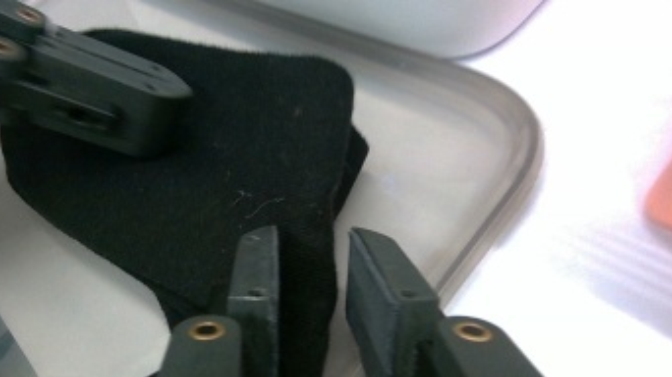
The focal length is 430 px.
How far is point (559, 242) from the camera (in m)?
0.119
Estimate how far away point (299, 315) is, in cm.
9.3
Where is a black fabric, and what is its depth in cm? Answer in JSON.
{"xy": [258, 169], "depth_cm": 10.8}
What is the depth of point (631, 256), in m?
0.112
